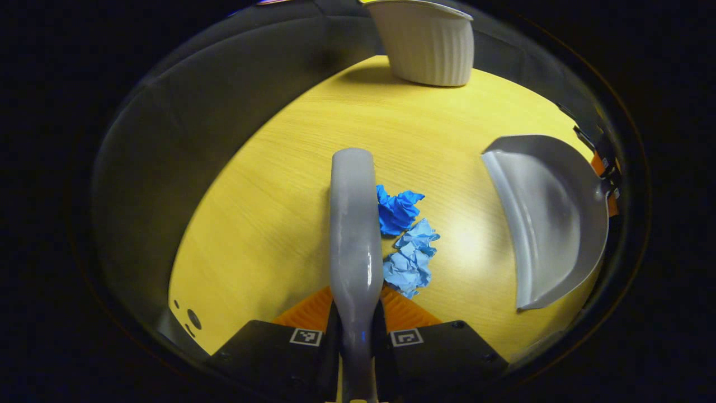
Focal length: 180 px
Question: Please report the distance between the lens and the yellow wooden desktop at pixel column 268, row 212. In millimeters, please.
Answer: 189 mm

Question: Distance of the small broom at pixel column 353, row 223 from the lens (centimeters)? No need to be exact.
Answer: 12 cm

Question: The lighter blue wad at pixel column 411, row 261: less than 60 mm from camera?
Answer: no

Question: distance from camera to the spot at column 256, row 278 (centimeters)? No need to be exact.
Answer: 16 cm

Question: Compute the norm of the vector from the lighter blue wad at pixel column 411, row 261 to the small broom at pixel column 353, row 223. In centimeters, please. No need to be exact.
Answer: 6 cm

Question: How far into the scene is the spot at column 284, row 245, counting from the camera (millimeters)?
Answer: 169 mm

